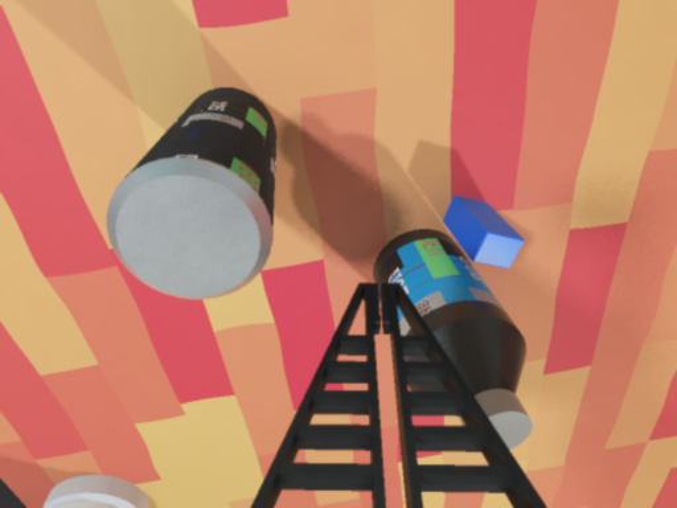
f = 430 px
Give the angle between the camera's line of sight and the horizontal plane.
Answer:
59 deg
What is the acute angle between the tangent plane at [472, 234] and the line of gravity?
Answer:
0 deg
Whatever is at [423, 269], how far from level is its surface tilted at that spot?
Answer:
90 deg
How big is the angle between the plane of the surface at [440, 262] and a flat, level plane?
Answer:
90 deg
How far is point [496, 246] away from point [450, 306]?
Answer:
5.0 cm
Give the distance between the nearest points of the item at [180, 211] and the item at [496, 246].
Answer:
12.3 cm
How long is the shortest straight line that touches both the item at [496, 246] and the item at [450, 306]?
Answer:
0.8 cm
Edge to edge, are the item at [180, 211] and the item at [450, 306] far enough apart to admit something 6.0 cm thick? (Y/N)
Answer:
Y
